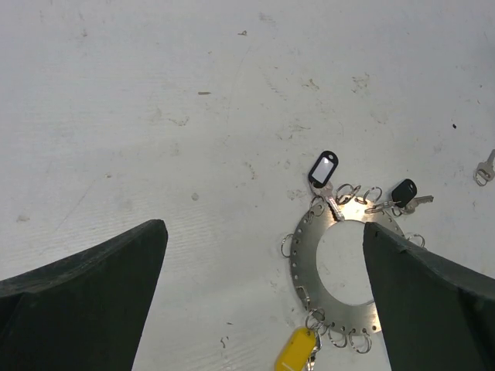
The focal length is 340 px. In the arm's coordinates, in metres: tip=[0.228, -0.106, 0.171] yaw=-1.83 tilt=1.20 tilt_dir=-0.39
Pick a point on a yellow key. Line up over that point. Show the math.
Yellow key: at (289, 355)
Going straight down, the gripper lands at: (212, 259)
Offset right in the image ≈ 0.072 m
Offset up in the image ≈ -0.081 m
Image right, in the arm's axes = (cos(yaw), sin(yaw)) = (cos(-1.83), sin(-1.83)) = (-0.256, -0.967)
Image up, in the arm's axes = (-sin(yaw), cos(yaw)) = (0.967, -0.256)
Move = offset right * image right + offset up * image up = 0.072 * (-0.256, -0.967) + (-0.081) * (0.967, -0.256) = (-0.097, -0.049) m
New position = tip + move = (0.228, -0.106) + (-0.097, -0.049) = (0.131, -0.155) m
Distance to move = sqrt((-0.097)^2 + (-0.049)^2) = 0.109 m
Lined up already (within 0.02 m)? 0.109 >= 0.02, so no
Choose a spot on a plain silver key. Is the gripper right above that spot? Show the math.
Plain silver key: at (419, 200)
Going straight down, the gripper lands at: (212, 259)
Offset right in the image ≈ 0.233 m
Offset up in the image ≈ 0.075 m
Image right, in the arm's axes = (cos(yaw), sin(yaw)) = (cos(-1.83), sin(-1.83)) = (-0.256, -0.967)
Image up, in the arm's axes = (-sin(yaw), cos(yaw)) = (0.967, -0.256)
Move = offset right * image right + offset up * image up = 0.233 * (-0.256, -0.967) + 0.075 * (0.967, -0.256) = (0.013, -0.245) m
New position = tip + move = (0.228, -0.106) + (0.013, -0.245) = (0.241, -0.351) m
Distance to move = sqrt(0.013^2 + (-0.245)^2) = 0.245 m
Lined up (within 0.02 m)? 0.245 >= 0.02, so no
